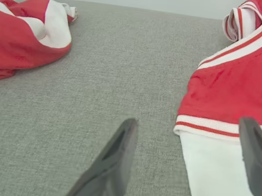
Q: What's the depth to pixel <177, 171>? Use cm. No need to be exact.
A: Approx. 17 cm.
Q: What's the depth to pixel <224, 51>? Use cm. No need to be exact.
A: Approx. 23 cm.
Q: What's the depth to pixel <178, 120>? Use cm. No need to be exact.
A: Approx. 20 cm.
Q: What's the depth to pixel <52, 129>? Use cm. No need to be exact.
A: Approx. 21 cm.
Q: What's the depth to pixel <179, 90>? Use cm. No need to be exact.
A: Approx. 23 cm.
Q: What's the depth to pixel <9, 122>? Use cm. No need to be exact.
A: Approx. 22 cm.
